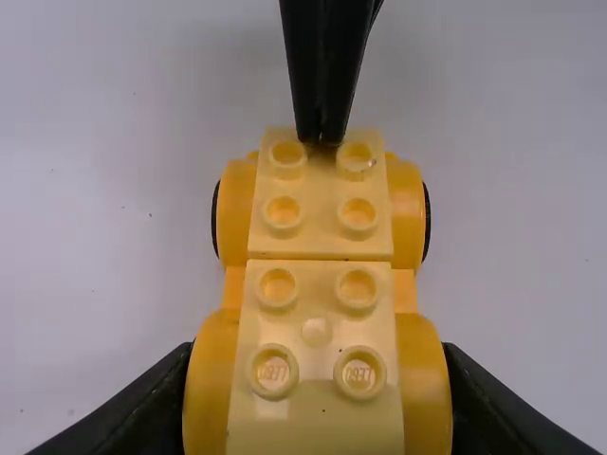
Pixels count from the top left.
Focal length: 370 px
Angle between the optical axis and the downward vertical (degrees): 29
